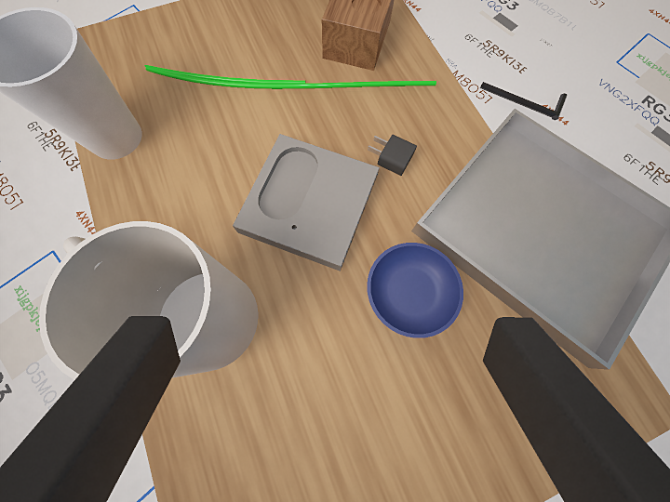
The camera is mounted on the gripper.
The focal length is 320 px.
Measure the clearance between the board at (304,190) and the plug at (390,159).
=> Around 1.1 centimeters
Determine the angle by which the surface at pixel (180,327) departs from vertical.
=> Around 90°
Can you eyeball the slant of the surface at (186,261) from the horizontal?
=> Around 90°
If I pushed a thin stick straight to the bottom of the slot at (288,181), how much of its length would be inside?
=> Around 0.7 centimeters
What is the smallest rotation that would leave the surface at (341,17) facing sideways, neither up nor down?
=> Around 90°
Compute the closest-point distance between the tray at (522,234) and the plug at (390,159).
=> Around 4.1 centimeters
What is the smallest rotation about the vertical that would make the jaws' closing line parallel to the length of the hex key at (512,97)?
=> Around 28°
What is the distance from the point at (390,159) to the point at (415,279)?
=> Around 11.4 centimeters
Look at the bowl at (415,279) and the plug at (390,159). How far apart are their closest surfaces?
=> Around 7.3 centimeters
